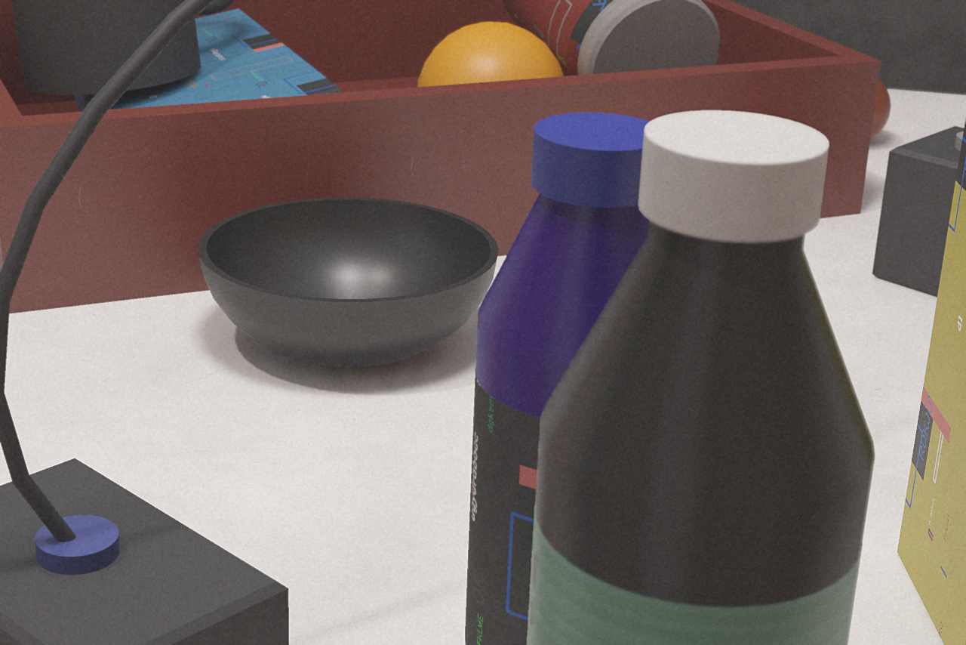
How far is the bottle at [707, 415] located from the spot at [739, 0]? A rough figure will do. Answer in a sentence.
My estimate is 91 cm.
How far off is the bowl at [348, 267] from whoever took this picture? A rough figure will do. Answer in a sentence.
It's about 66 cm away.
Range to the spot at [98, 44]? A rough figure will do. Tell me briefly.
Estimated at 73 cm.
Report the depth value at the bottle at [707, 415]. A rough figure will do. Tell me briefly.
Somewhere near 26 cm.
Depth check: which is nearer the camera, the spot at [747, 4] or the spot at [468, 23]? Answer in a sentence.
The nearer one is the spot at [468, 23].
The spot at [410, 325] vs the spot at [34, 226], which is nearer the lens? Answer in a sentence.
The closer one is the spot at [34, 226].
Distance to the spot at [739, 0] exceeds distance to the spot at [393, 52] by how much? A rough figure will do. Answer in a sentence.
The spot at [739, 0] is farther by 16 cm.
